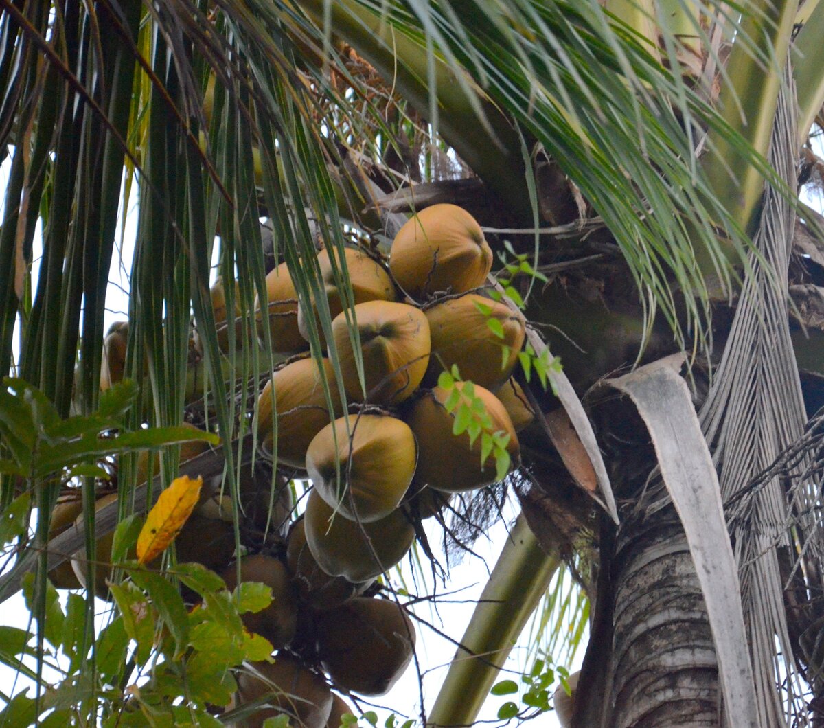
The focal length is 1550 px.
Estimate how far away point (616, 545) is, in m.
2.938
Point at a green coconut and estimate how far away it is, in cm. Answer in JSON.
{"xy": [459, 449], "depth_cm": 260.9}
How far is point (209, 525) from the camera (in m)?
2.867
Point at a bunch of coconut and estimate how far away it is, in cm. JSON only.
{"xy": [391, 393], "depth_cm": 262.6}
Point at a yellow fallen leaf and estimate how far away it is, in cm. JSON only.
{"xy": [168, 517], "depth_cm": 225.5}
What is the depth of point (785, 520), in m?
2.723
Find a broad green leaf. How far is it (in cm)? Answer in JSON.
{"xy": [165, 606], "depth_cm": 220.0}
